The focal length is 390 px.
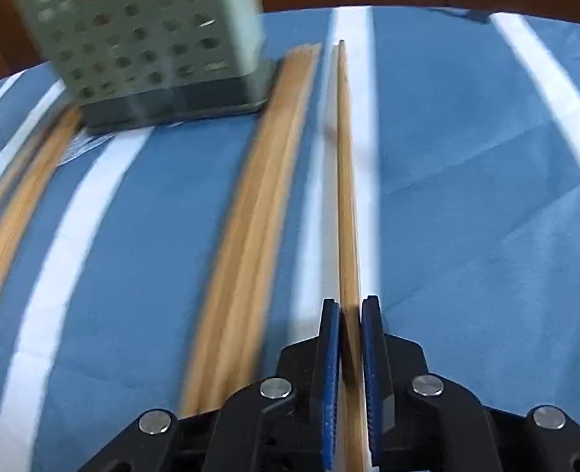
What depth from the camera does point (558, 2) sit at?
0.96 meters

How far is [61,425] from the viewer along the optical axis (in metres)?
0.12

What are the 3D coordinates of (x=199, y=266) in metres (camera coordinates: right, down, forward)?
(-0.036, 0.012, 0.153)

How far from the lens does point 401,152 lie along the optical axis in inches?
6.72

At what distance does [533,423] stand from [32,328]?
7.42 inches

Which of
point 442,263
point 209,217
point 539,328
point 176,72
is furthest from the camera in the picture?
point 176,72

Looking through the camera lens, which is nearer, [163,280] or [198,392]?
[198,392]

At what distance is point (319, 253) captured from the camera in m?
0.15

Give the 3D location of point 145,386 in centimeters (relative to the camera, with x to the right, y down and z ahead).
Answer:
(-5.3, 5.3, 12.7)

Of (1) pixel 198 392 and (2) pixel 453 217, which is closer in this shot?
(1) pixel 198 392

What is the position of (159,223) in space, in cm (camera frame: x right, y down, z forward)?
(-5.9, -0.5, 17.0)

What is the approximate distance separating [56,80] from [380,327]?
363 millimetres

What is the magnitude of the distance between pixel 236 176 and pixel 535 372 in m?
0.15

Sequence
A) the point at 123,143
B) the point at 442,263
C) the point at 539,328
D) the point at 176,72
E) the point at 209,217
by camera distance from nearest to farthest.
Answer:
the point at 539,328, the point at 442,263, the point at 209,217, the point at 176,72, the point at 123,143

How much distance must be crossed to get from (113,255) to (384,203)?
121mm

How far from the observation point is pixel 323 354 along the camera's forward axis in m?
0.09

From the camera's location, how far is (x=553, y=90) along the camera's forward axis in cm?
18.3

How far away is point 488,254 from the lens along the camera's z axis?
132mm

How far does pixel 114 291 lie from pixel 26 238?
0.270ft

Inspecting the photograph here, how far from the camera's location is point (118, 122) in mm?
223

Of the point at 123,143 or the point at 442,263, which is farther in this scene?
the point at 123,143

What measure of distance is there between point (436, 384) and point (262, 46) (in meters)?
0.20

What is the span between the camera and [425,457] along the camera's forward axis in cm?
6.4
